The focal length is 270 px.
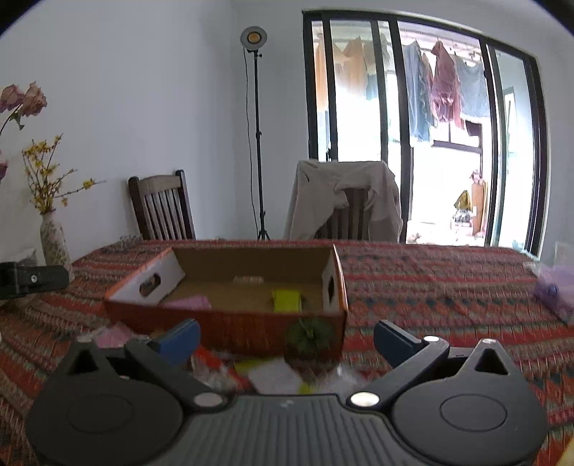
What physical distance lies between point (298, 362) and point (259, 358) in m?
0.05

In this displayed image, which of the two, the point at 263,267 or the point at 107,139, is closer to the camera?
the point at 263,267

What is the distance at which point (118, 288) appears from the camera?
1.128 ft

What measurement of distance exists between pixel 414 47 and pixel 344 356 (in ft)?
9.66

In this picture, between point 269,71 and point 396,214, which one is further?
point 269,71

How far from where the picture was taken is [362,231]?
1.24m

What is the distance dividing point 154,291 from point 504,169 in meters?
2.62

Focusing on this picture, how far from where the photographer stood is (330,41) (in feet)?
5.19

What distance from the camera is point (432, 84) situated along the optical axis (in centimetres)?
201.2

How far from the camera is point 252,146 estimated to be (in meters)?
1.83

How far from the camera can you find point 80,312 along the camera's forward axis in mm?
391

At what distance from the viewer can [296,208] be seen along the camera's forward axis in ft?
4.18

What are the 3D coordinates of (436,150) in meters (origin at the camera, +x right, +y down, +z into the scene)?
(2.011, -1.466, 2.995)

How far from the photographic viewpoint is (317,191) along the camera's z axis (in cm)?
123.0

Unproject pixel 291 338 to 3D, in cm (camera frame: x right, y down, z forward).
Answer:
(0.3, 8.8, 28.7)

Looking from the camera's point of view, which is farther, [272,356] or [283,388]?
[272,356]

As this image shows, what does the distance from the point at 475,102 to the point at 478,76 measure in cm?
35.5

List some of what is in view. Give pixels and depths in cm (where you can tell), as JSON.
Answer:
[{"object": "shallow orange-and-white cardboard box", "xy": [229, 322], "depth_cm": 28.5}, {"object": "yellow-green packet", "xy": [286, 300], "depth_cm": 39.7}, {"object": "loose packets", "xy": [272, 375], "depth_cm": 25.1}, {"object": "flat pink packet", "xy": [188, 304]}, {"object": "red patterned tablecloth", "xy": [430, 286], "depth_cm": 45.5}]
